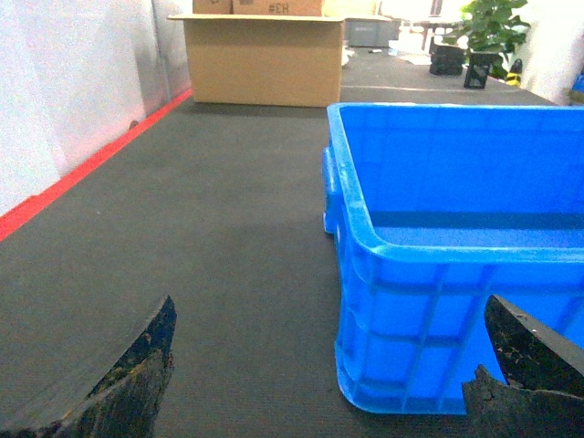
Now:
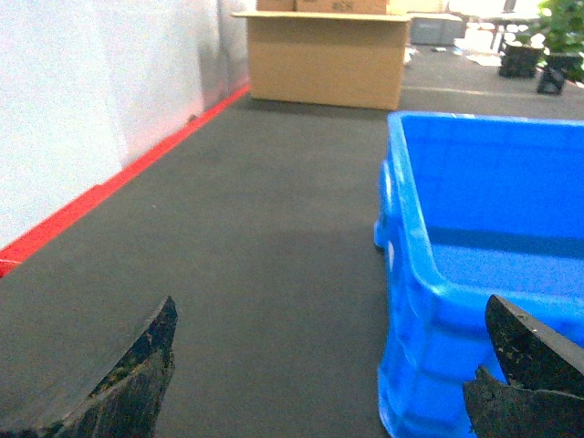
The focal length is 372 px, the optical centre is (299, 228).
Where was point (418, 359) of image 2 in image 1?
[367, 321]
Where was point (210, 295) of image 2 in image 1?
[164, 293]
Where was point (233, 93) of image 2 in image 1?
[174, 98]
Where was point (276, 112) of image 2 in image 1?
[220, 115]
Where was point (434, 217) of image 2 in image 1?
[378, 203]
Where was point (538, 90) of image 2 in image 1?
[465, 85]
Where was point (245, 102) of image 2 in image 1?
[188, 106]
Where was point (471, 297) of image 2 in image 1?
[407, 253]
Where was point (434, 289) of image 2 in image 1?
[375, 251]
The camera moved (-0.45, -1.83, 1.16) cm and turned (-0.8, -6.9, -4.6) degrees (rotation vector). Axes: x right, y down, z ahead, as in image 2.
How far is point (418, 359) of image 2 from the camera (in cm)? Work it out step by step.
Same point in image 1: (367, 321)
Lens distortion: small
With the camera's turn undone = (367, 321) rotated by (0.8, 6.9, 4.6) degrees = (406, 325)
Parallax in y = 325 − 359 = -34 px
Pixels from centre = 325 − 228 = 97 px
Depth = (focal length × move down − pixels from centre × move ahead) / parallax = (372 × (-1.83) − 97 × 1.16) / (-34) = (-680.76 − 112.52) / (-34) = -793.28 / (-34) = 23.3 cm
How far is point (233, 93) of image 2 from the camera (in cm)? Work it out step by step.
Same point in image 1: (174, 98)
Lens distortion: small
With the camera's turn undone = (174, 98) rotated by (0.8, 6.9, 4.6) degrees = (232, 89)
Parallax in y = 89 − 93 = -4 px, too small to triangulate
Depth by eye ≈ 121.6 cm
